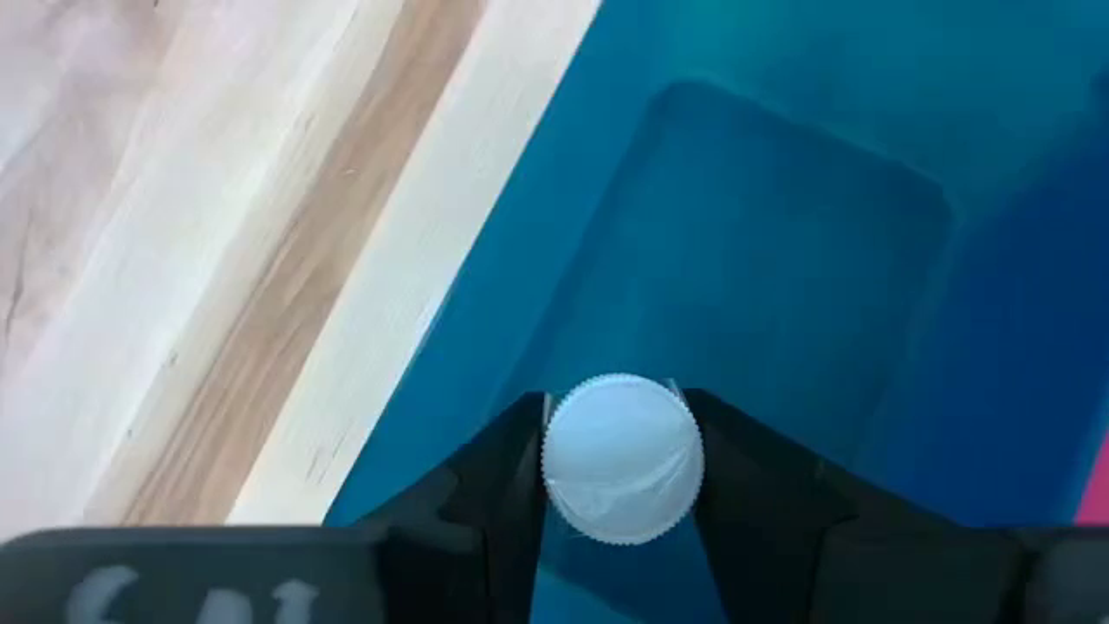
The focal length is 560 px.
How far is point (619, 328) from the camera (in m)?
0.18
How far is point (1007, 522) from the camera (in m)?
0.12
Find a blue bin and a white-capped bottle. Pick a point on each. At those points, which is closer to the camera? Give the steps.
Blue bin: pixel (782, 226), depth ≈ 18.3 cm
White-capped bottle: pixel (622, 460), depth ≈ 8.7 cm
Comparison: 8.7 < 18.3
Closer: white-capped bottle
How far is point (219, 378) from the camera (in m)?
0.18
